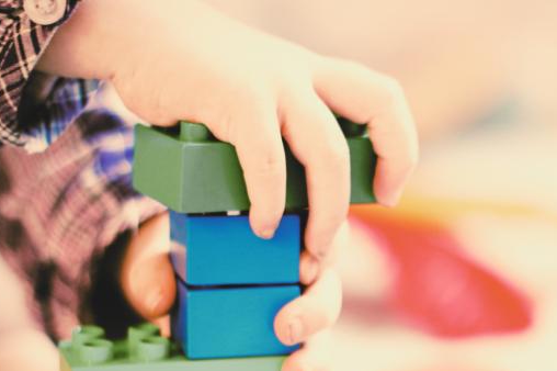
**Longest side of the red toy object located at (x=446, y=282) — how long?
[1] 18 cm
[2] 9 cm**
2

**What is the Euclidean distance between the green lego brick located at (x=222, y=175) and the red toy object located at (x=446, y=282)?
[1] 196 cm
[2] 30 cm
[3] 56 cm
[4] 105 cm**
2

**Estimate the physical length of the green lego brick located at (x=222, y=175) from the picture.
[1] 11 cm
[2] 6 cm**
2

